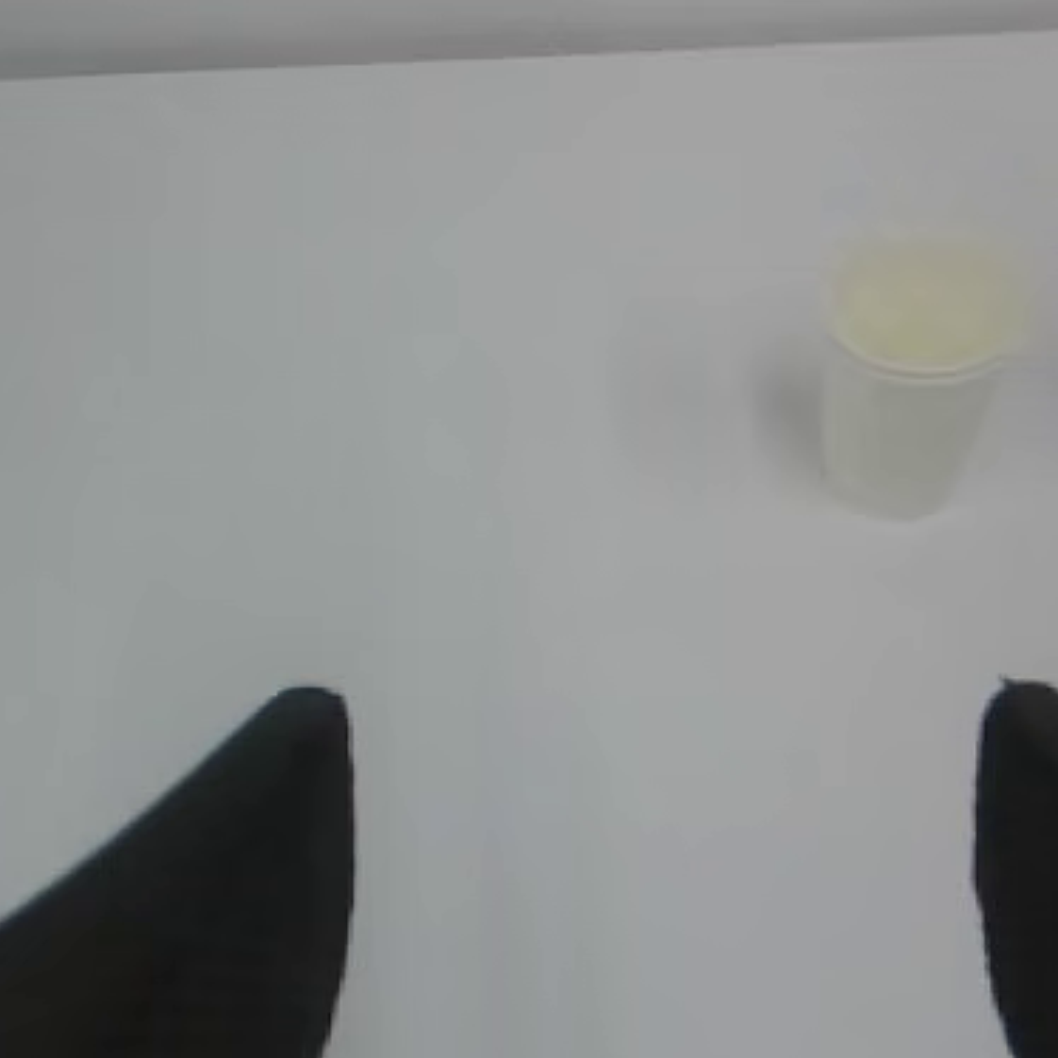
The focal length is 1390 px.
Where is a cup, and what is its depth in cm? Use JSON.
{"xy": [932, 312], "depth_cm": 47.7}
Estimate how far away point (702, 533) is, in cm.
50.2
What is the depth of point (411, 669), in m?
0.459
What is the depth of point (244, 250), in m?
0.600
